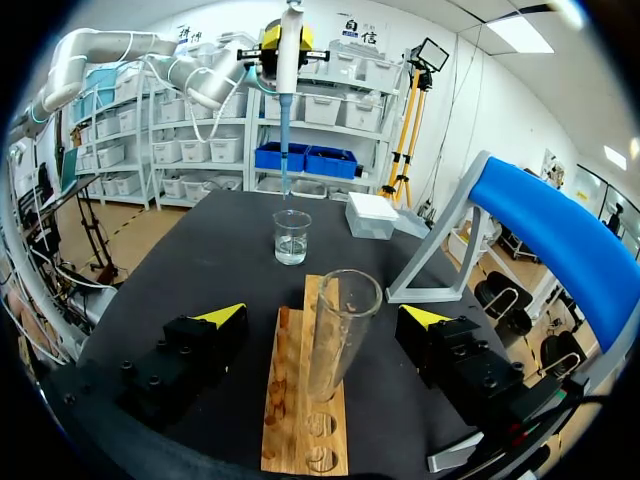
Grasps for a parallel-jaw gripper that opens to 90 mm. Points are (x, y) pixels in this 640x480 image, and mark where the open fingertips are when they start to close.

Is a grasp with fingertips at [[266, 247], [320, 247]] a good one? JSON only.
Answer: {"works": false, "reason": "slips"}

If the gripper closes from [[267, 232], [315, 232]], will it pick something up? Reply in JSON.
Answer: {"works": true}

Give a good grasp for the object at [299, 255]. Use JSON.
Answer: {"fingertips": [[267, 231], [315, 235]]}

